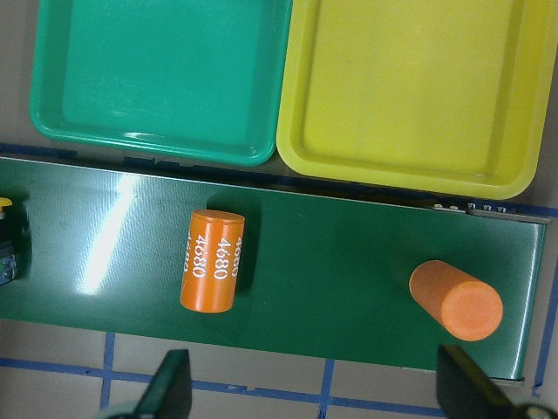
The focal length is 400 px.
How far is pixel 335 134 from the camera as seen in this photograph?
0.429 m

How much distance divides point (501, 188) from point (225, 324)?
30.4 centimetres

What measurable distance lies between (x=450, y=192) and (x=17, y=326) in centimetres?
49.1

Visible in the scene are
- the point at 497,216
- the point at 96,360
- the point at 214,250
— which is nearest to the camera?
the point at 214,250

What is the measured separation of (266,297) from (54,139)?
0.874 ft

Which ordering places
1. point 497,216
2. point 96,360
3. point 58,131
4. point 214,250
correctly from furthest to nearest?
point 96,360, point 58,131, point 497,216, point 214,250

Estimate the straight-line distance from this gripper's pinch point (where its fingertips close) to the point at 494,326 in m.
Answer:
0.211

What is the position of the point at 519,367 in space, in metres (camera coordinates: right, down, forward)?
(0.223, 0.152, 0.381)

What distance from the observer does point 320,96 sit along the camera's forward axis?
42.5cm

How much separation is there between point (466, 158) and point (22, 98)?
1.572ft

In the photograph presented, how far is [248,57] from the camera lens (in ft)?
1.384

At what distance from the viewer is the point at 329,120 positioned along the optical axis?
16.83 inches

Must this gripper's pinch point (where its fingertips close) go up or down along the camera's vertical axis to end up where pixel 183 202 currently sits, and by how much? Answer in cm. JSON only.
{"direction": "up", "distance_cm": 6.4}

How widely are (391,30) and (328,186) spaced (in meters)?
0.174

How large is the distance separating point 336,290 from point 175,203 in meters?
0.169

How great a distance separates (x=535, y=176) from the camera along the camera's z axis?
1.421ft

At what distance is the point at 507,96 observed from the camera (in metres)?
0.423

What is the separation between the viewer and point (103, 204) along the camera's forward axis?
37.2 centimetres

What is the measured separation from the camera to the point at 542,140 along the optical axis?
16.92 inches

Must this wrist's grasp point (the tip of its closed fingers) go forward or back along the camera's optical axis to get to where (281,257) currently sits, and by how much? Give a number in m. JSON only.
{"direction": "forward", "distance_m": 0.217}

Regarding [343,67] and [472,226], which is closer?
[472,226]

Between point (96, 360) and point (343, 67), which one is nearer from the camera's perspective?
point (343, 67)

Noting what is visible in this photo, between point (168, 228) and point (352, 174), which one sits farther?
point (352, 174)

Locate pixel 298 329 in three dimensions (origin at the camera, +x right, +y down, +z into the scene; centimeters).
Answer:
(1.4, 11.6, 38.1)

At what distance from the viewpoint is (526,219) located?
372 mm

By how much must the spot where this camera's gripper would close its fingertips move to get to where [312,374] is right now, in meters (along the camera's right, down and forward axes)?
(0.021, 0.128, 0.291)

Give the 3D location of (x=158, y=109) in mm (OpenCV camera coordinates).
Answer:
(-133, -103, 426)
